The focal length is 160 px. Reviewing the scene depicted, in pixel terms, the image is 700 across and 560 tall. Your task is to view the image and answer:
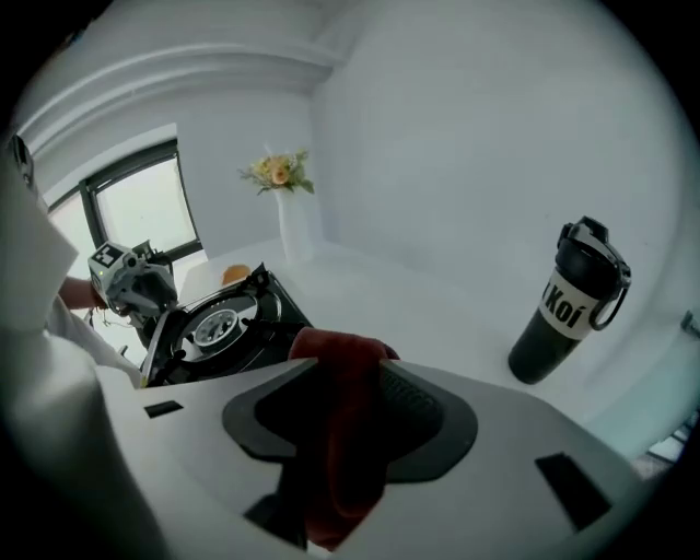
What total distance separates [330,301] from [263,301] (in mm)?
157

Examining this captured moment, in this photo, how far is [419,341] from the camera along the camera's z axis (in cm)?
24.6

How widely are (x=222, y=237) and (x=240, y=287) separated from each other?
45.02 inches

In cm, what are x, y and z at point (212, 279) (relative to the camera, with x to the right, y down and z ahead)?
(-47.9, 0.3, 48.7)

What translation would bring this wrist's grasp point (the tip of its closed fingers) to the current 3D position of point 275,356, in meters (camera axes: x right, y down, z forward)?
(-0.068, 0.026, 0.044)

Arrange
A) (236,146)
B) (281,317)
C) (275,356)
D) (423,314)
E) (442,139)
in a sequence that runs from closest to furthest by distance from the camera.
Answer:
(275,356)
(281,317)
(423,314)
(442,139)
(236,146)

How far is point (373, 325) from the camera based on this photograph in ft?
0.94

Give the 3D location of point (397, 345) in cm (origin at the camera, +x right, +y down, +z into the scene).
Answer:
(7.8, 10.5, 24.5)

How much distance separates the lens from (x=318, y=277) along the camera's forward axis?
0.45 metres

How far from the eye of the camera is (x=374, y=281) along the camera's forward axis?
41.4 centimetres

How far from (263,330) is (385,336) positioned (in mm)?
187

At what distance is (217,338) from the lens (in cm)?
17.6

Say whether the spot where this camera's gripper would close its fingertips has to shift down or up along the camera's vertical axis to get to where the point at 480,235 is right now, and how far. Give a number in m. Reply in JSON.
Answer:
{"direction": "up", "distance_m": 0.171}

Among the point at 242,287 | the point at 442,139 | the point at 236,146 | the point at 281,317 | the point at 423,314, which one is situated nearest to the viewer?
the point at 281,317

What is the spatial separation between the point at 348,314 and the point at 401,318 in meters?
0.10

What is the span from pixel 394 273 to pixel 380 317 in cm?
17.6

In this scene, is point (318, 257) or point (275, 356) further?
point (318, 257)

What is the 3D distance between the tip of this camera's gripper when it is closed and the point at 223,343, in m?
0.16

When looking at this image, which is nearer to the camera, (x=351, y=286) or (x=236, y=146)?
(x=351, y=286)

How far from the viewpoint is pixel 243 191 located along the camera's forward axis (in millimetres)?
1003

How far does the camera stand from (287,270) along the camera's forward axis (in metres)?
0.50

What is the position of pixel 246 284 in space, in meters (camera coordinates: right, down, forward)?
(-0.168, 0.010, 0.248)

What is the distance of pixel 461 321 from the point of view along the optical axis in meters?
0.27

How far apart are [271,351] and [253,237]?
127.4 centimetres

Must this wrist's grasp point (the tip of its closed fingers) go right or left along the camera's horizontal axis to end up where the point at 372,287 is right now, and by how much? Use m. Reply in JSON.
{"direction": "right", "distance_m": 0.064}

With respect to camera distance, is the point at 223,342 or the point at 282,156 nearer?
the point at 223,342

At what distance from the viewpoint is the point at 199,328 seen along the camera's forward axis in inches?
7.15
